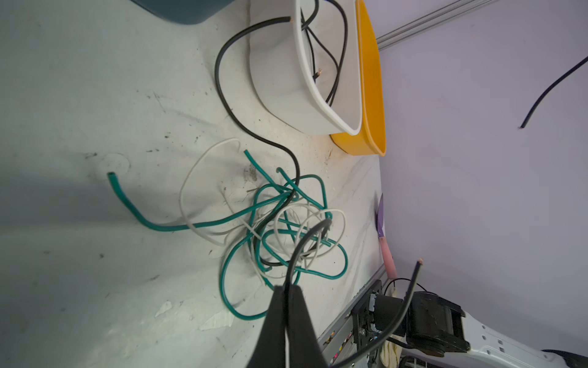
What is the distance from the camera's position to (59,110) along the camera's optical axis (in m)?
0.093

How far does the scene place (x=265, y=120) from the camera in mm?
213

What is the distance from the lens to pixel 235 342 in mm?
159

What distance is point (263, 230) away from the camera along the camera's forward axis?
0.181 meters

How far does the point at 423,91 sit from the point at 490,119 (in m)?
0.199

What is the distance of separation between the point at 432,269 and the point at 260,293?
673 mm

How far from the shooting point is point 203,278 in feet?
0.468

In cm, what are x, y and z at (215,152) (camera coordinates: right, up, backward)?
(-5.7, 2.1, -16.0)

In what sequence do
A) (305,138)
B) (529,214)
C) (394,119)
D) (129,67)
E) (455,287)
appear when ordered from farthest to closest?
(394,119) > (455,287) > (529,214) > (305,138) > (129,67)

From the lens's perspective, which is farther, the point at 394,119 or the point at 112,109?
the point at 394,119

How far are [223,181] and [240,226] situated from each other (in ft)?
0.124

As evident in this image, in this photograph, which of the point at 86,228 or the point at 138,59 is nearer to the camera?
the point at 86,228

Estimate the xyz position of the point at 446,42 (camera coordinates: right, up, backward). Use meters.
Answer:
(0.507, 0.417, -0.662)

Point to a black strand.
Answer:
(305, 239)

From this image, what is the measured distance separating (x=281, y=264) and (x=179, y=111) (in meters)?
0.148

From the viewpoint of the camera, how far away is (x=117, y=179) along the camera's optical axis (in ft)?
0.356

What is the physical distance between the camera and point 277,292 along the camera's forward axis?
0.283ft

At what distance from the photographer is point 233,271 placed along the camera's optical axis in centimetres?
16.3
